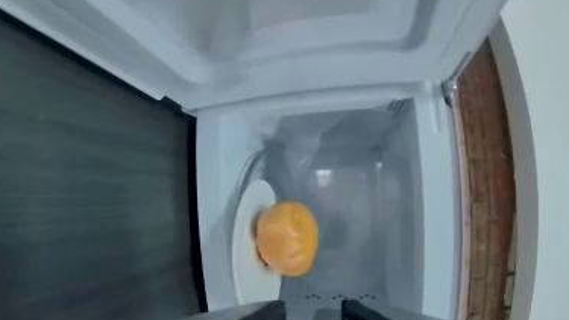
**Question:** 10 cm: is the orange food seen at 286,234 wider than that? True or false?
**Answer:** false

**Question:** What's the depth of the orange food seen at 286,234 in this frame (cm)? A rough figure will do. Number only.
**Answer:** 22

